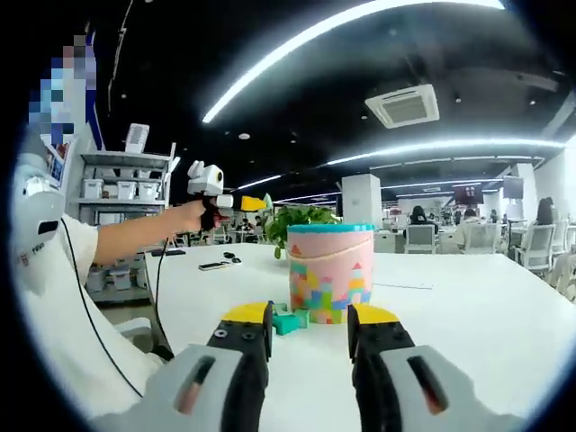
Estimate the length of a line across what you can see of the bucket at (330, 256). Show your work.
Physical size ≈ 17.2 cm
Edges: (290, 274), (372, 274)
Size in pixels = 372 − 290 = 82 px
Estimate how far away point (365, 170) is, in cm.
533.3
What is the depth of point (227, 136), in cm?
325.3
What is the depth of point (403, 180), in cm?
554.2
